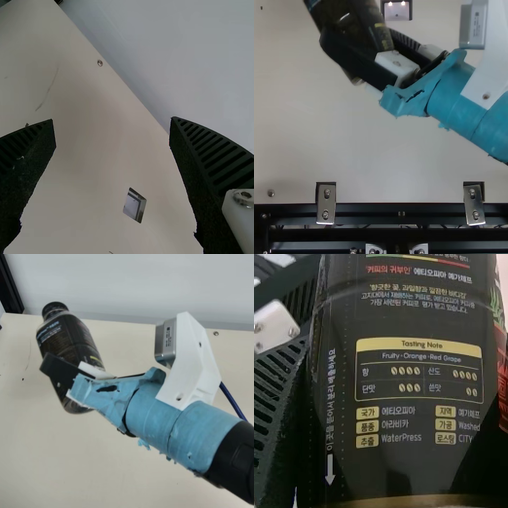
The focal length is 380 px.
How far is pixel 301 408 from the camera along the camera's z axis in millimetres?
104

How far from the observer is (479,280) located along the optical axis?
101 mm

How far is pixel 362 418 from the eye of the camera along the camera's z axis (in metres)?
0.089

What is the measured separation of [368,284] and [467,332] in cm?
2.8

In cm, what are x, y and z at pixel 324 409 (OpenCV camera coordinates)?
(-1.3, 0.7, 9.5)

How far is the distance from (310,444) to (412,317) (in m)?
0.040

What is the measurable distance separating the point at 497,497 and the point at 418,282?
0.056 m

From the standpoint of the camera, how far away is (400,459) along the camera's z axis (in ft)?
0.277

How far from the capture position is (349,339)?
0.309 feet

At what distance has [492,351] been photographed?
0.097 metres

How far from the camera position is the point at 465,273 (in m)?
0.099

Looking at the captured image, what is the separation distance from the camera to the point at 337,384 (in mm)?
94

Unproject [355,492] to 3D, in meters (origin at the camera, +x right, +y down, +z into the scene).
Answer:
(-0.005, 0.024, 0.085)

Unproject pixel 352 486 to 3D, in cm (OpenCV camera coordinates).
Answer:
(-0.6, 2.3, 8.6)

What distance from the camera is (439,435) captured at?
86 millimetres

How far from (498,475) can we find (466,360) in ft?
0.093

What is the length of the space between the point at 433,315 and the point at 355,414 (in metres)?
0.030
